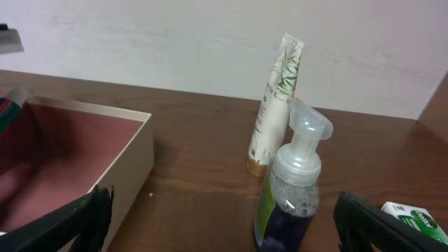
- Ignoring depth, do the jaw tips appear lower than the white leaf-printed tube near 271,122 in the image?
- Yes.
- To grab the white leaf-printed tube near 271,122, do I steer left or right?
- Looks like right.
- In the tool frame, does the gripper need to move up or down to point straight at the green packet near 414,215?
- The gripper should go down.
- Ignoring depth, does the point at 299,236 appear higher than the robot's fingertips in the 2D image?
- No.
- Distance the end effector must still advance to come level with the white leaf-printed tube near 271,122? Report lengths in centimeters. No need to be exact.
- The white leaf-printed tube near 271,122 is 21 centimeters ahead.
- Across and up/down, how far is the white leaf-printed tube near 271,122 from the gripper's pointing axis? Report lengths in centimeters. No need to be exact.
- Move 7 centimeters right and 5 centimeters down.
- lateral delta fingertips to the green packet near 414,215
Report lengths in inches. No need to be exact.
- Close to 10 inches right.
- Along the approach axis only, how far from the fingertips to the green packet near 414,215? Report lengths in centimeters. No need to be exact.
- Close to 14 centimeters.
